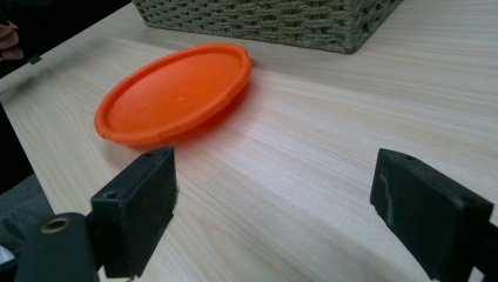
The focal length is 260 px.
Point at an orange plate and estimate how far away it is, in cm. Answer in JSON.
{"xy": [180, 89], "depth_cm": 25.7}
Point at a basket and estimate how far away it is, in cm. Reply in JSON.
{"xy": [330, 26], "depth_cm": 21.2}
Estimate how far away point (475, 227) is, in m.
0.060
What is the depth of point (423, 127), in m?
0.151
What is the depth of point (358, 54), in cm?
21.5
